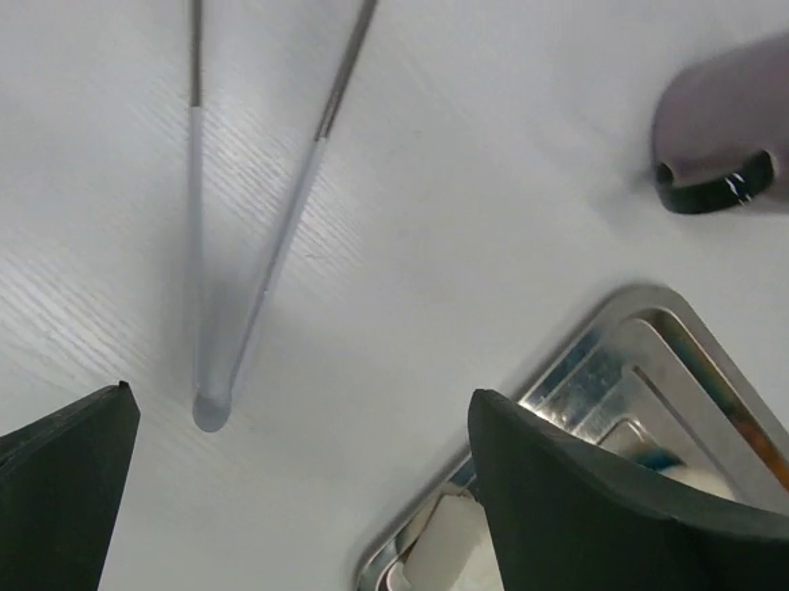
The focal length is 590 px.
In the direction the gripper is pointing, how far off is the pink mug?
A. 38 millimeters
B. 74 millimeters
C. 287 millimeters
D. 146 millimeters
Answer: D.
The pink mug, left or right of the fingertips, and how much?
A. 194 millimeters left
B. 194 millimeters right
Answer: B.
